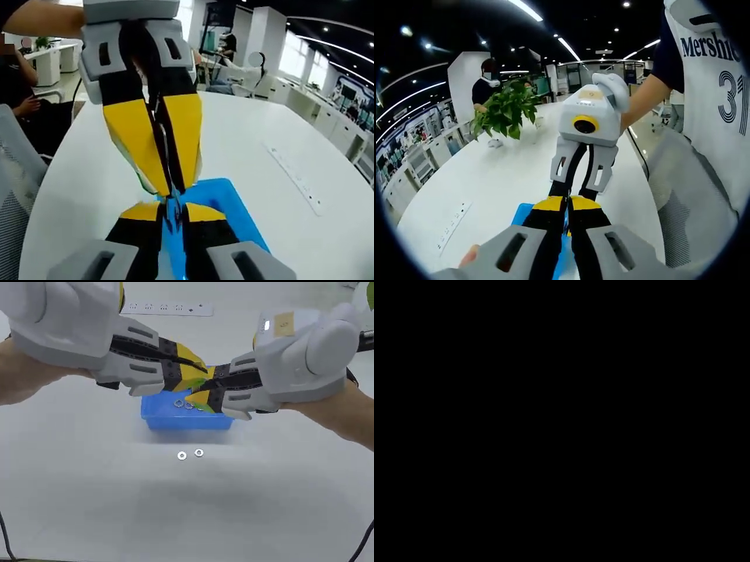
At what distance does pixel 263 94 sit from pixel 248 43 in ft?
4.753

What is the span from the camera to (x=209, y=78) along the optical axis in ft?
7.497

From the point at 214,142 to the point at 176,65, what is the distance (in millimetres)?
369

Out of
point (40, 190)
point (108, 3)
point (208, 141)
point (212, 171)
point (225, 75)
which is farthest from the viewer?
point (225, 75)

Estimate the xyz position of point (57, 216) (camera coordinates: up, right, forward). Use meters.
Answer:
(-0.126, -0.198, 0.179)

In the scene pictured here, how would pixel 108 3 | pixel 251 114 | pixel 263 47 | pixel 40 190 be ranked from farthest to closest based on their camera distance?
pixel 263 47 > pixel 251 114 > pixel 40 190 > pixel 108 3

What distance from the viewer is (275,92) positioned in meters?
2.996

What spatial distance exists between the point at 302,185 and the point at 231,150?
0.233m

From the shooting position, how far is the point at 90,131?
14.74 inches

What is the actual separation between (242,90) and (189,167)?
2.219 m

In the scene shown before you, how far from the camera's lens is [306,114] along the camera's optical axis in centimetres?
265.0

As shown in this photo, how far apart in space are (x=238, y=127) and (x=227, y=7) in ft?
5.458

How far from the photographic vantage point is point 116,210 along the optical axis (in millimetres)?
228

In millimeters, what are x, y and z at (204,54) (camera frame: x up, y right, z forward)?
(1168, 261, 2067)

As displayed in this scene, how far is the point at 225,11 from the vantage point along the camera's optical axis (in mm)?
1404

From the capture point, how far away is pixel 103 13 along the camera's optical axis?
85mm

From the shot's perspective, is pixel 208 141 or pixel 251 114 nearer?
pixel 208 141

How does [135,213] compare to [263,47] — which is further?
[263,47]

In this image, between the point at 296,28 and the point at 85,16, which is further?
the point at 296,28

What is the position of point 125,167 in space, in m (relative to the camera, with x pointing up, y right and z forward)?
(-0.055, -0.121, 0.311)

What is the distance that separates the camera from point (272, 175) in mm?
379

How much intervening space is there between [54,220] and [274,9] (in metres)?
4.877

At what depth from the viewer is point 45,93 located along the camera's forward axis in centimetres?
78.3
